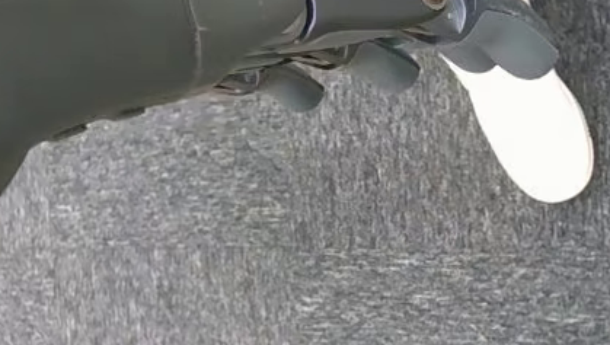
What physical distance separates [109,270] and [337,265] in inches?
15.22

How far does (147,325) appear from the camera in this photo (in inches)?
36.80

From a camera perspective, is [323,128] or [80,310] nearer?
[323,128]

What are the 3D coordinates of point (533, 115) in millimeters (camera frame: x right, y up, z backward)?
(226, 56, -605)

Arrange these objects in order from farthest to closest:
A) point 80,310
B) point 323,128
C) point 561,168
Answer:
point 80,310
point 323,128
point 561,168

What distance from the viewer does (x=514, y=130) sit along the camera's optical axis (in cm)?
61.8

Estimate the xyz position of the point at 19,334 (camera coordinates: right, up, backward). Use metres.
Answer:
(-0.462, -0.266, -1.079)

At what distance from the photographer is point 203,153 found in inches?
34.84

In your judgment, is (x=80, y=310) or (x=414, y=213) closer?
(x=414, y=213)

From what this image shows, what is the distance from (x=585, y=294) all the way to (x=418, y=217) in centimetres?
20.2

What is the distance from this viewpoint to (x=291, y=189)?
0.808 m

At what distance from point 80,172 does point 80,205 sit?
0.051m

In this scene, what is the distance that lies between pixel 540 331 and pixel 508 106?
242 mm

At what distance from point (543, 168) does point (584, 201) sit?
2.32 inches

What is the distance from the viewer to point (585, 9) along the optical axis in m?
0.623

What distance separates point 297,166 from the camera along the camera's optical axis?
80.3 centimetres

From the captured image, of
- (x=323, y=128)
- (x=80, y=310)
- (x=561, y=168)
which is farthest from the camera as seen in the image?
(x=80, y=310)

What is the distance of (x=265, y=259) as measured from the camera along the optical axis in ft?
2.717

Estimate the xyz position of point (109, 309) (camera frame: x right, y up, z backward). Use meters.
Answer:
(-0.288, -0.206, -0.975)

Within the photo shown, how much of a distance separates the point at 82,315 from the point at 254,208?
0.367 m

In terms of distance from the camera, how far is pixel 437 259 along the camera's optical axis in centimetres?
70.5

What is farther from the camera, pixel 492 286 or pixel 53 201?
pixel 53 201

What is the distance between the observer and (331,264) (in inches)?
30.56
